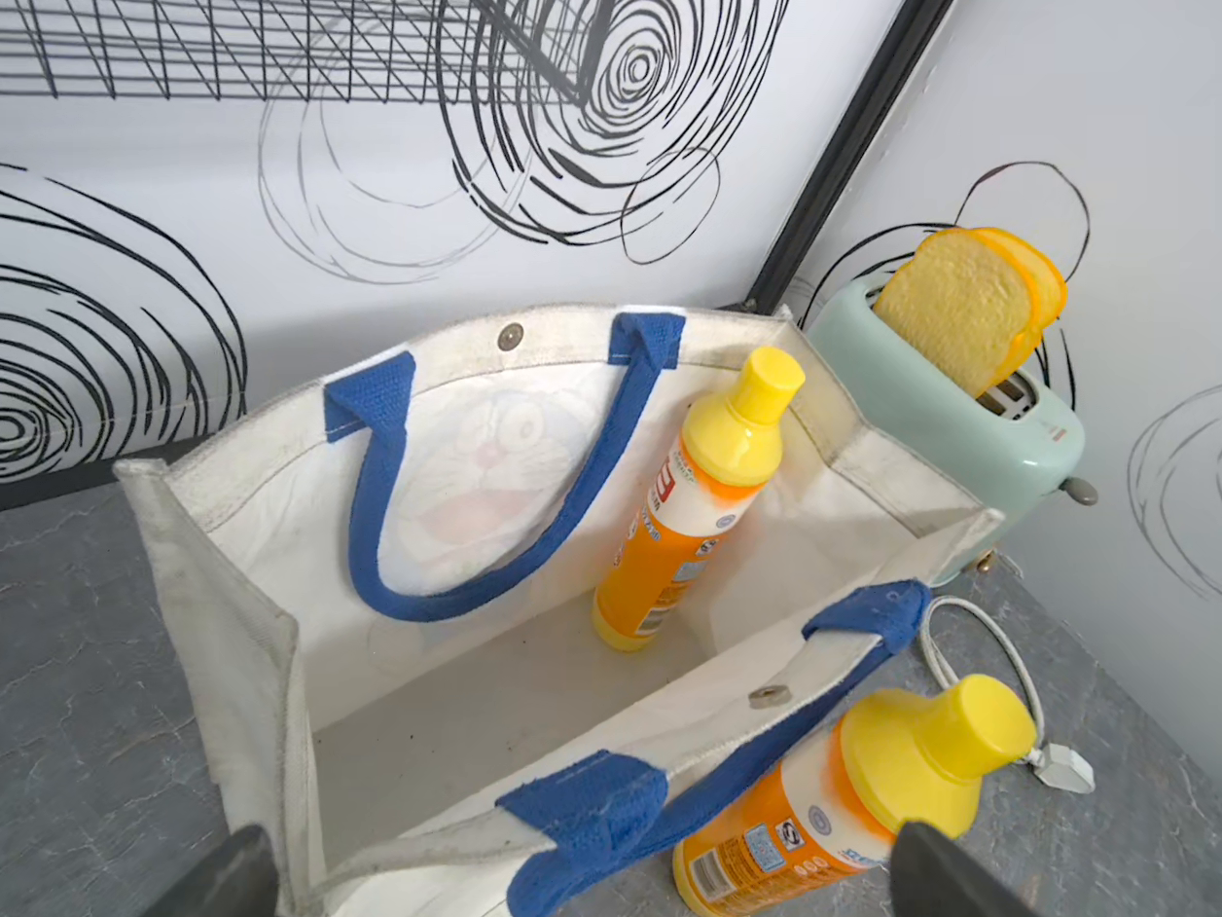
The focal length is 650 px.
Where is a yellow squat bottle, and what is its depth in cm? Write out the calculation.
Location: (727, 453)
Endpoints: (655, 477), (737, 519)
Size in pixels = √((737 − 655)² + (519 − 477)²) = 92 px
Real size ≈ 4.9 cm
Distance = focal length × real size ÷ size in pixels = 650 × 4.9 ÷ 92 = 34.6 cm
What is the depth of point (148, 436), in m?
0.483
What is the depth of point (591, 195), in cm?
57.8
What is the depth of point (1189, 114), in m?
0.507
